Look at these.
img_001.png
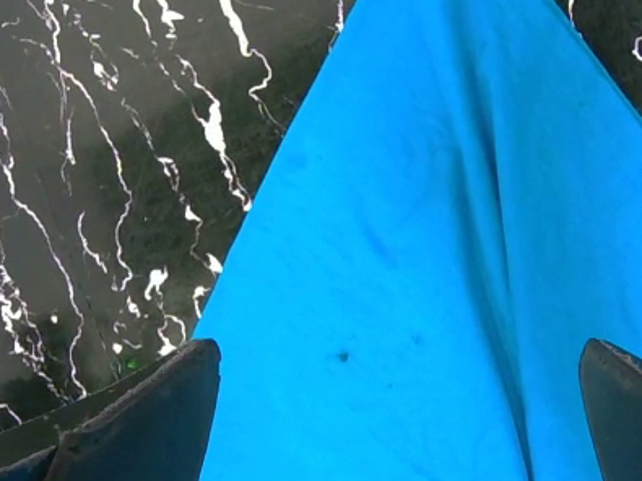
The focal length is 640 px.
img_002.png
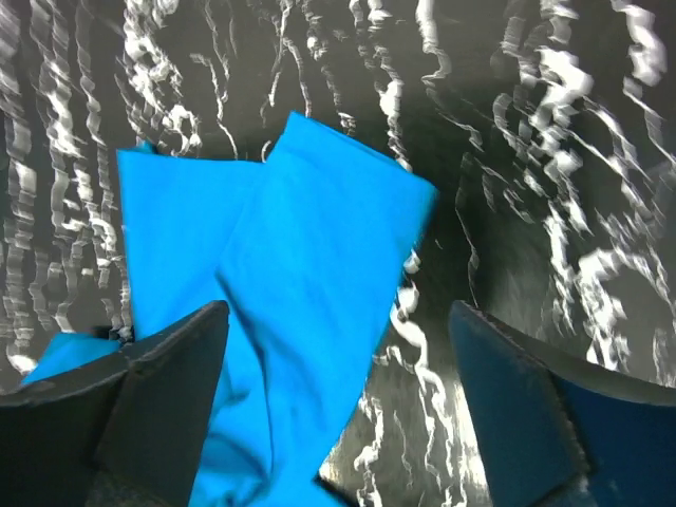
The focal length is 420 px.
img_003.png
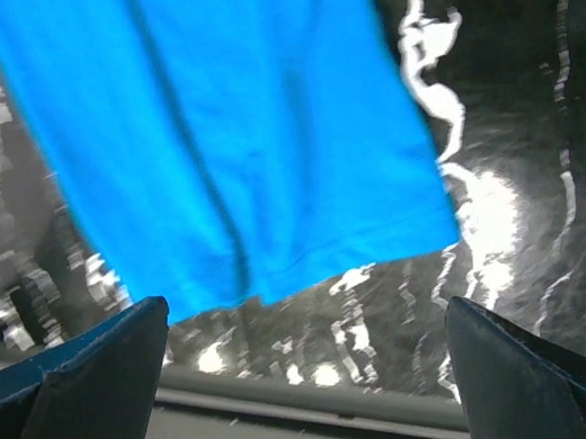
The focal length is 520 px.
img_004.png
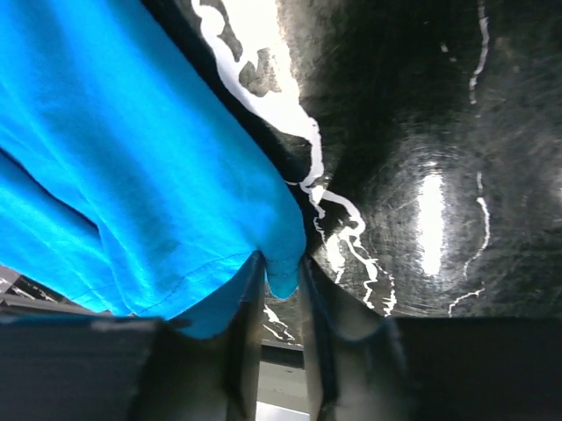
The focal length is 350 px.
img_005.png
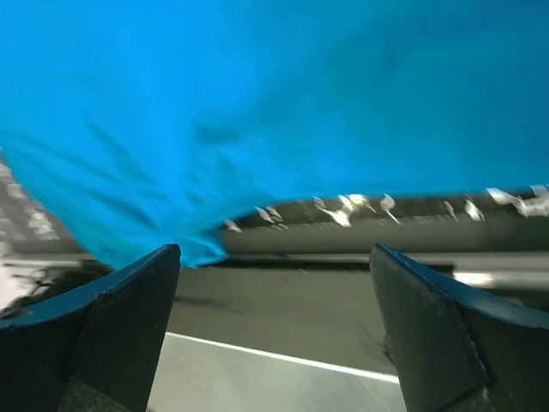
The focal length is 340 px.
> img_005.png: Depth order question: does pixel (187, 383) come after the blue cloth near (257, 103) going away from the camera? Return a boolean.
true
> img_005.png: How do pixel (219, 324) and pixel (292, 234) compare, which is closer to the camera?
pixel (292, 234)
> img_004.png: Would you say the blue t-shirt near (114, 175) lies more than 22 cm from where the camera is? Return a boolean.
false
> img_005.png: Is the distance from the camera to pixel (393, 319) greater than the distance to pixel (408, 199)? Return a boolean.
false
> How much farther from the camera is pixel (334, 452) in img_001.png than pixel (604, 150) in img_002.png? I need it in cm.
8.8 cm
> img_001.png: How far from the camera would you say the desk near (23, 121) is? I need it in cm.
43.1 cm
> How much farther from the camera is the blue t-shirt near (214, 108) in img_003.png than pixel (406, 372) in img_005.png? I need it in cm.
15.6 cm
